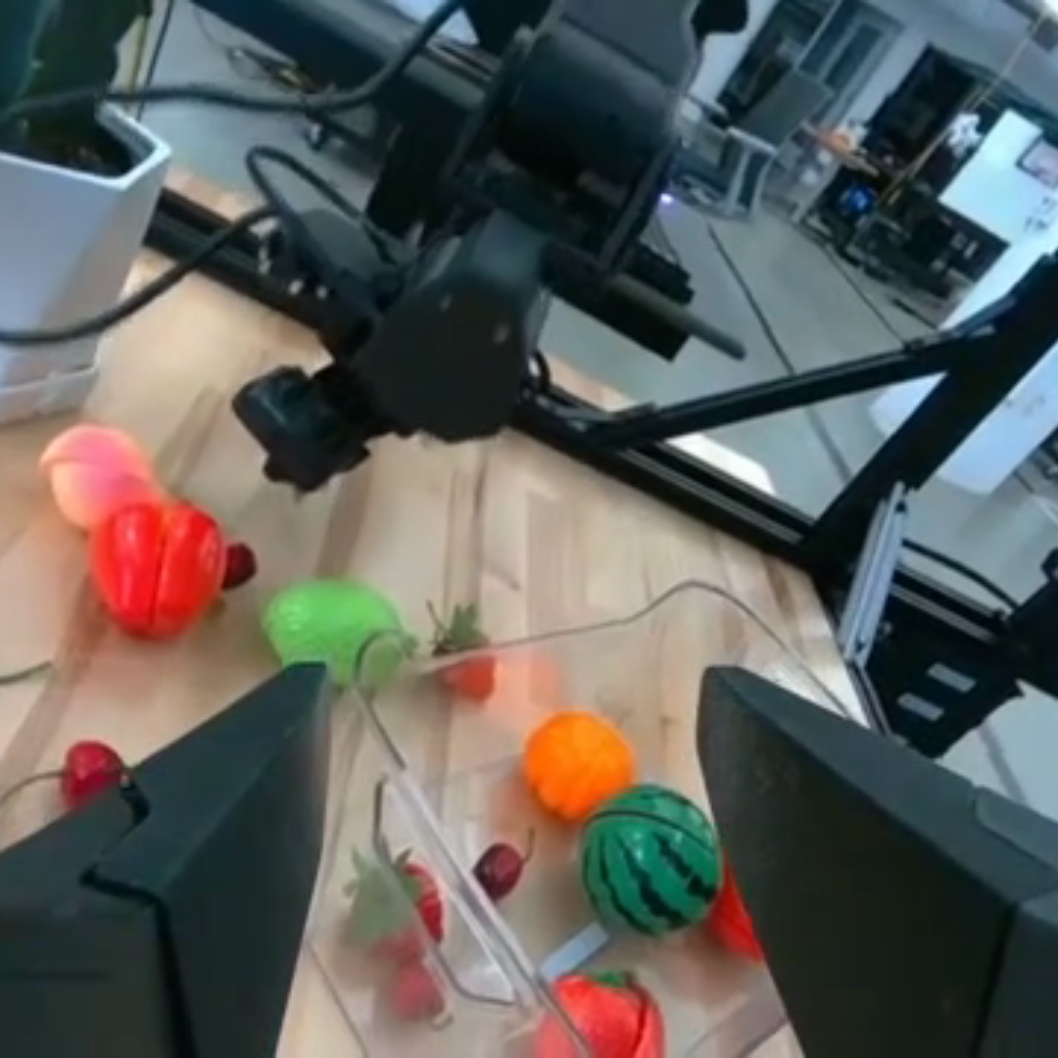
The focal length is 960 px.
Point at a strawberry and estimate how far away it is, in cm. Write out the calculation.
Position in the image: (395, 915)
Opposite edges: (395, 862), (395, 962)
Size in the image = 962 − 862 = 100 px
Actual size ≈ 3.8 cm
Depth = focal length × actual size / size in the image = 960 × 3.8 / 100 = 36.5 cm
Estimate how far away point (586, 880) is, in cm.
41.0
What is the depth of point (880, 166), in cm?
460.0
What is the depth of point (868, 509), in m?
0.773
